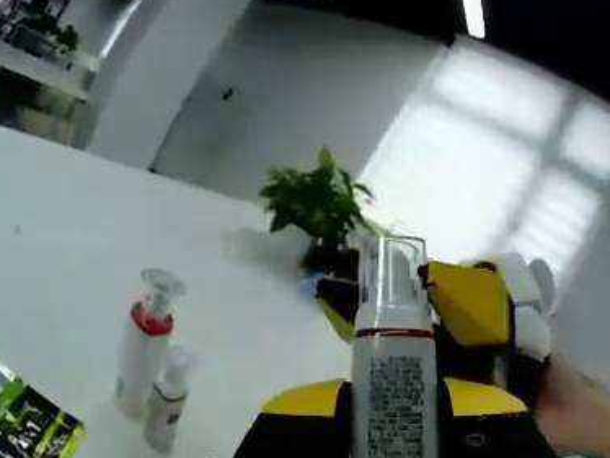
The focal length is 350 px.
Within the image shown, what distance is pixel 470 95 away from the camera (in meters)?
2.203

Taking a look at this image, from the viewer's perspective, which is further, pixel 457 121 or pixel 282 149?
pixel 282 149

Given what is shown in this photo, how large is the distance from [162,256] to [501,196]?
6.942 ft

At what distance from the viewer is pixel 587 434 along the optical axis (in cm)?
15.5

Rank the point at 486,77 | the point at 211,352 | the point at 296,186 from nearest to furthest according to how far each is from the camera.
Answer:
the point at 211,352, the point at 296,186, the point at 486,77

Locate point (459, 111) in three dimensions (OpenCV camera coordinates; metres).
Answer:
(1.086, -0.871, 2.231)

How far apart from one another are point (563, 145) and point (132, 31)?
338.2cm

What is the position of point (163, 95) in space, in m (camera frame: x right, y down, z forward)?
(-1.236, -1.094, 2.590)

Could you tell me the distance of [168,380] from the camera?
266 mm

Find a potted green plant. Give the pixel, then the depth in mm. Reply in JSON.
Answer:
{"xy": [317, 206], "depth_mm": 1084}

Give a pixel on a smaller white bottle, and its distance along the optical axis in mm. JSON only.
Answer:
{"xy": [167, 400], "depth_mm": 265}

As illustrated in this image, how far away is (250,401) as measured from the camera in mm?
436

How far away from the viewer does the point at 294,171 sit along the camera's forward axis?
1.153m

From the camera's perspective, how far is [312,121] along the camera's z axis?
275.8 centimetres

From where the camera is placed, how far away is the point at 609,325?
1.556m

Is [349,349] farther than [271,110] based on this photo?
No

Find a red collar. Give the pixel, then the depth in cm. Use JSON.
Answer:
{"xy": [154, 321], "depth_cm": 29.1}

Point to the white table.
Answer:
[23,242]

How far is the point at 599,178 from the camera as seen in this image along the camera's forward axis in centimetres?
170.0

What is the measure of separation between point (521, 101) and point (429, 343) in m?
2.611
